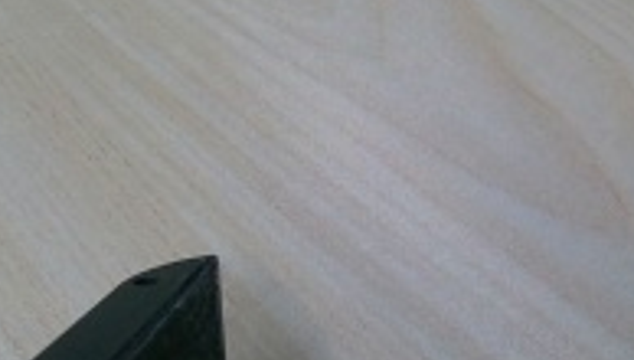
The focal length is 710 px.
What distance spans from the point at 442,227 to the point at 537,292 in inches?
0.75

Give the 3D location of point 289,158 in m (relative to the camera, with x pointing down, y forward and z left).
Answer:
(-0.003, 0.127, 0.004)

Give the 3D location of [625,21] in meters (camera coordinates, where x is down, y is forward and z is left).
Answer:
(-0.032, 0.137, -0.061)

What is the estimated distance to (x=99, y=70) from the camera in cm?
14.4

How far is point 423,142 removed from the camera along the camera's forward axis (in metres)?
0.126

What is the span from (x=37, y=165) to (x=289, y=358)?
0.059m

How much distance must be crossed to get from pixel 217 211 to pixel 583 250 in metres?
0.061

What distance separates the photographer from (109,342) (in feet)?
0.225

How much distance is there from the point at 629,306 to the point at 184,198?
0.247 ft

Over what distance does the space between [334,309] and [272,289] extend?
1.0cm

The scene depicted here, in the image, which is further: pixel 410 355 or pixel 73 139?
pixel 73 139

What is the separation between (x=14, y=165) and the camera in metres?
0.134

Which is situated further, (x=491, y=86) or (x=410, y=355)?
(x=491, y=86)

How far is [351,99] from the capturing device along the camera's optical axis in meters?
0.133

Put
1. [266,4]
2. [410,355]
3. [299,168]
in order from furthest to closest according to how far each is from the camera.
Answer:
1. [266,4]
2. [299,168]
3. [410,355]

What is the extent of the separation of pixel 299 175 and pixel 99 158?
0.116 ft

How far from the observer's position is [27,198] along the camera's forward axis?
0.130 meters

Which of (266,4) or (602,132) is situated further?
(266,4)

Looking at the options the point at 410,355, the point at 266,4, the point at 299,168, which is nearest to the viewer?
the point at 410,355

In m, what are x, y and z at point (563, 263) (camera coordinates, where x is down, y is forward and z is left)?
(0.013, 0.109, -0.040)

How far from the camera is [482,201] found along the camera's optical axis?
118 millimetres

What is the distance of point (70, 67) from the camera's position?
5.73 inches

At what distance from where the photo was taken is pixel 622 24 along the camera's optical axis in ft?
0.447
